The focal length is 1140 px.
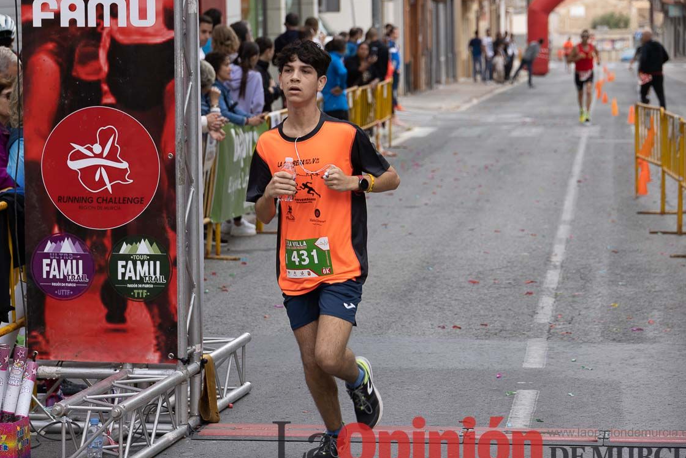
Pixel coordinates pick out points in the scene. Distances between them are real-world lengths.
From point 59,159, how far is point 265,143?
1279 mm

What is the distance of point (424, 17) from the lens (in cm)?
4784

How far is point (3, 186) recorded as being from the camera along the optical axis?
22.2 feet

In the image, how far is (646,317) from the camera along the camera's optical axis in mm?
8977

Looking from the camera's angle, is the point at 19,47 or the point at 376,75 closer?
the point at 19,47

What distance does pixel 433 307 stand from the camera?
9.46 metres

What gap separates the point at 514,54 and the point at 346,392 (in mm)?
49477

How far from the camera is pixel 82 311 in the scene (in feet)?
20.7

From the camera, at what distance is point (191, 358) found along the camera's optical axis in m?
6.34

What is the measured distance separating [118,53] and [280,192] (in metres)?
1.40

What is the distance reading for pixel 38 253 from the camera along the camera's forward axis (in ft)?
20.7

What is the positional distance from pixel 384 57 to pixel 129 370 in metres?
16.9

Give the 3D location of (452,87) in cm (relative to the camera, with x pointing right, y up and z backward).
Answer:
(468, 606, -4911)

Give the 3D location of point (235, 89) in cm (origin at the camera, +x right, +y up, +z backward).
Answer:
(-122, 157, -1291)

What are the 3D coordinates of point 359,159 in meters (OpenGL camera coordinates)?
(0.08, 0.34, -5.58)

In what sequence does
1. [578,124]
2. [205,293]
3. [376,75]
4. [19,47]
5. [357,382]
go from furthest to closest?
1. [578,124]
2. [376,75]
3. [205,293]
4. [19,47]
5. [357,382]

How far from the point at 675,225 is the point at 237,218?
16.5 feet

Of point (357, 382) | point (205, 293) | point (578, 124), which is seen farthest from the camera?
point (578, 124)

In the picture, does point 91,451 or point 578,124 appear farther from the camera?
point 578,124

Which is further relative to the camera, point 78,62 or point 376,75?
point 376,75

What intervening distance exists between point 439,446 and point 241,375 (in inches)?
64.1

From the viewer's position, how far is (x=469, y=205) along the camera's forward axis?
14947 mm

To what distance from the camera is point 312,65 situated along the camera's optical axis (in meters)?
5.49
